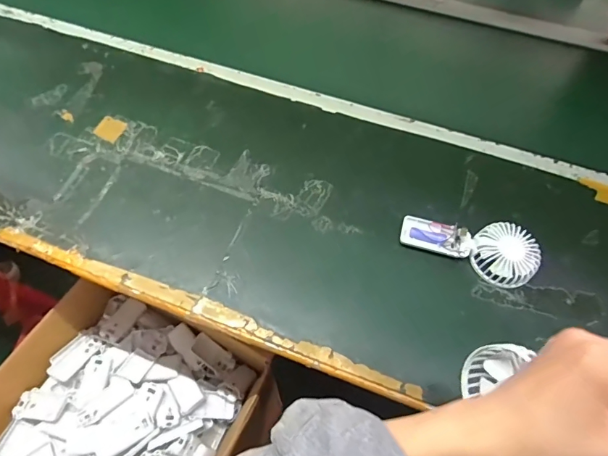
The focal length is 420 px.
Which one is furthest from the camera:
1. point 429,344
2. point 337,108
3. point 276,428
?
point 337,108

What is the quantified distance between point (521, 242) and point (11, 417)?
89.5cm

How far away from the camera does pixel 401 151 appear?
0.679 metres

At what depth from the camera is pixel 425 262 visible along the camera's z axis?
0.585m

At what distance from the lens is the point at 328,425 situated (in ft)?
1.041

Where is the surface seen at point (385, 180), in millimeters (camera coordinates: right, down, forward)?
(129, -75, 657)

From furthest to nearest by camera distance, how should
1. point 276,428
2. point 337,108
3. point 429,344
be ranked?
point 337,108
point 429,344
point 276,428

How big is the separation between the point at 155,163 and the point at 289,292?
29.8 centimetres

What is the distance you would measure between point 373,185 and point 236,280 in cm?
25.4

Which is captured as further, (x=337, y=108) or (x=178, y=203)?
(x=337, y=108)

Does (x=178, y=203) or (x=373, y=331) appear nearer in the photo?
(x=373, y=331)

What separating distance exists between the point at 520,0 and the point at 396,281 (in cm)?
98.7

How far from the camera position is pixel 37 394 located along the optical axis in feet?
2.546

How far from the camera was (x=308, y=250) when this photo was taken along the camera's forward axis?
0.599 meters

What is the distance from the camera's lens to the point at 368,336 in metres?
0.561

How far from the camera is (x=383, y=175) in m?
0.663

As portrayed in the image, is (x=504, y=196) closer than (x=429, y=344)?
No

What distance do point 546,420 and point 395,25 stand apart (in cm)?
103.7

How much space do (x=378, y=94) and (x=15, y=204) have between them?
38.15 inches

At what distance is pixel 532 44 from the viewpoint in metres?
0.999

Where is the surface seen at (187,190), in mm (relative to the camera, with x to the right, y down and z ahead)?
(-177, -58, 647)

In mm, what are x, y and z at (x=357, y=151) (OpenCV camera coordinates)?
(88, -125, 686)

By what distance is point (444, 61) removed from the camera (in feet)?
3.707
